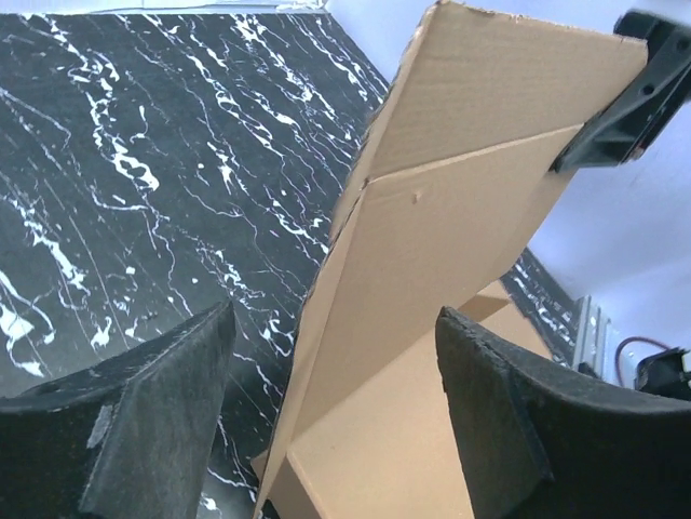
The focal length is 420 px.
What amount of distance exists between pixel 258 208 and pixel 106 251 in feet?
0.501

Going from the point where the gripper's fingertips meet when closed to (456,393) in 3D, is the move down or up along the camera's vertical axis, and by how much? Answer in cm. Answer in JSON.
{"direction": "down", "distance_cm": 1.9}

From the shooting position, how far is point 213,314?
0.130 metres

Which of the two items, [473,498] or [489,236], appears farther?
[489,236]

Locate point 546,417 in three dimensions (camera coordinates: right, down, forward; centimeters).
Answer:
(3.5, 2.6, 7.0)

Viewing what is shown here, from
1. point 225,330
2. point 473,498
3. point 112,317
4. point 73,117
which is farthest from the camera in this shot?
point 73,117

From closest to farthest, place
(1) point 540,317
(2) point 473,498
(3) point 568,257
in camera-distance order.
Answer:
(2) point 473,498 < (1) point 540,317 < (3) point 568,257

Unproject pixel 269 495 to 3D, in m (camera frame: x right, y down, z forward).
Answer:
(-0.046, 0.158, 0.284)

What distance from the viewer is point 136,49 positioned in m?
0.434

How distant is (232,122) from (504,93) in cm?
35.5

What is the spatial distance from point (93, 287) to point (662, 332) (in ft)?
2.970

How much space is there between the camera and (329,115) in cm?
58.9

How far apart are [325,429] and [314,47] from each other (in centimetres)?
57.4

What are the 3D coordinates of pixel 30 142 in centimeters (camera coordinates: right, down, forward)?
(-23.5, -9.2, 32.0)

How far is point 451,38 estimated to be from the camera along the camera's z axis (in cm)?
12.0

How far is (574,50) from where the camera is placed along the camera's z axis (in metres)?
0.196

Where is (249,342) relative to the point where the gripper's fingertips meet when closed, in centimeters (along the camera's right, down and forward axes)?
(-7.0, 4.6, 19.6)

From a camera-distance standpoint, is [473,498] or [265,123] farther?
[265,123]

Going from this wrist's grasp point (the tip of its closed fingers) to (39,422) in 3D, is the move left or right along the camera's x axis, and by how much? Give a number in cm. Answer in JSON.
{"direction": "left", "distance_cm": 3.6}

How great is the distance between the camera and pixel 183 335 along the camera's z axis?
0.359 feet

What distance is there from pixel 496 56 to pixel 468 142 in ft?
0.126

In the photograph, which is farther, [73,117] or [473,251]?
[73,117]

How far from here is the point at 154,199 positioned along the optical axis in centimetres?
35.9

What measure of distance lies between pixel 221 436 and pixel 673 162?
29.31 inches

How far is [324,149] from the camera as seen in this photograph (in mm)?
539

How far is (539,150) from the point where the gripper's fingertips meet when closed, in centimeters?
19.7

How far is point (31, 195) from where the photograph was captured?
301 mm
